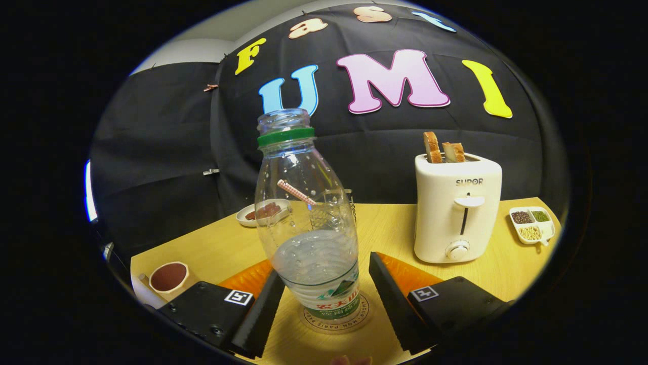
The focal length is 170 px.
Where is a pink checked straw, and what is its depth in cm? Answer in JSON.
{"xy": [296, 192], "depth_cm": 7.9}
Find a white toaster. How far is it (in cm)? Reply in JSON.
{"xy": [458, 213], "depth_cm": 13.9}
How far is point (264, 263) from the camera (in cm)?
11.6
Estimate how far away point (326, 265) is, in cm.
8.6
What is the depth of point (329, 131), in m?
0.55
